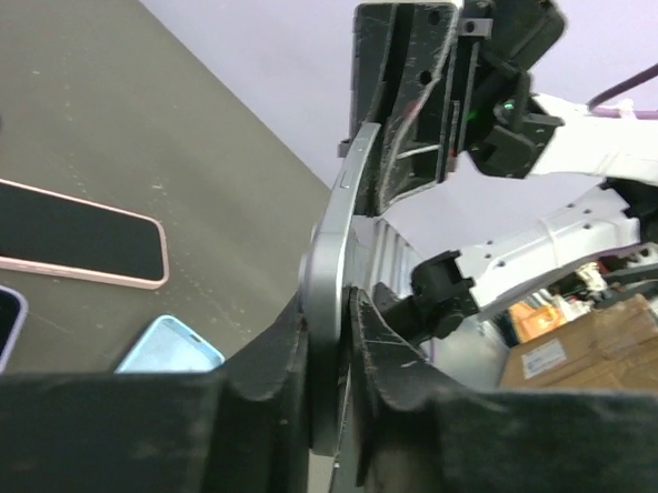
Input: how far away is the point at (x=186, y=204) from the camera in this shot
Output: 49.1 centimeters
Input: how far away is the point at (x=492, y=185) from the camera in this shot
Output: 79.9 centimeters
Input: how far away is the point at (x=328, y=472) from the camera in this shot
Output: 41.3 centimeters
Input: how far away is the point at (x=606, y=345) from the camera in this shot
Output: 65.9 centimeters
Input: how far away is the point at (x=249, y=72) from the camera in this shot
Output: 76.7 centimeters
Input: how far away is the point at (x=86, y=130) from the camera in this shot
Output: 44.4 centimeters
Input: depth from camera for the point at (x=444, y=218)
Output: 85.8 centimeters
